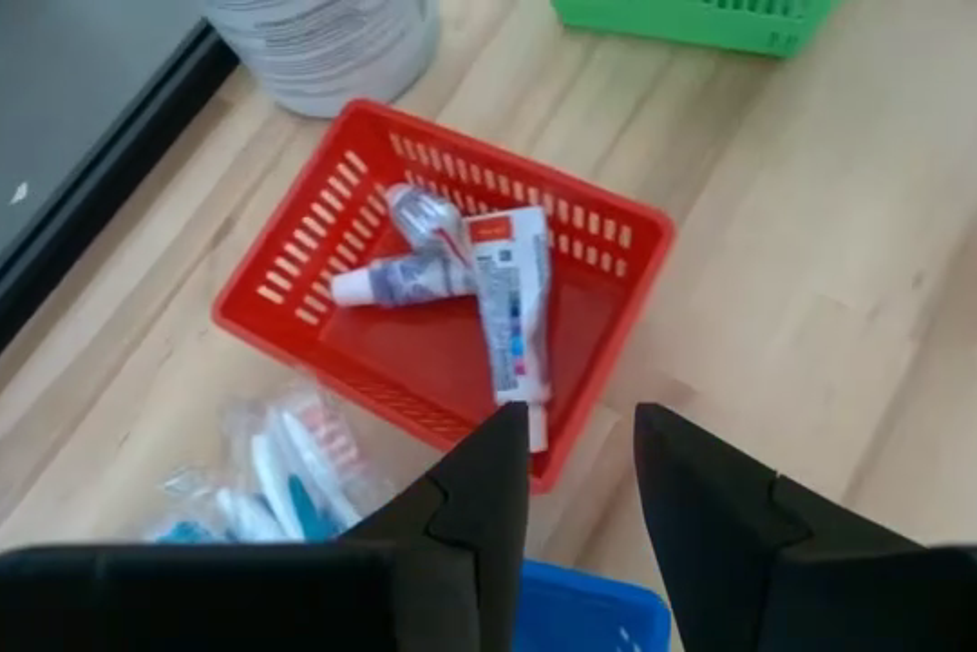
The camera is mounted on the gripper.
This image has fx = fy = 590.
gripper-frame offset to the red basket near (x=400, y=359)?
7.0 centimeters left; 4.8 centimeters down; 15.1 centimeters forward.
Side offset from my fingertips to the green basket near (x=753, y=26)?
9.4 centimeters right.
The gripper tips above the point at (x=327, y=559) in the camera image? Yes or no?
Yes.
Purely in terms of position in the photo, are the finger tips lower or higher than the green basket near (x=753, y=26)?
Lower.
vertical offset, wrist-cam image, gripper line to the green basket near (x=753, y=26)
9.7 centimeters up.
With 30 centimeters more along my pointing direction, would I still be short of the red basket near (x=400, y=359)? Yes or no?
No.
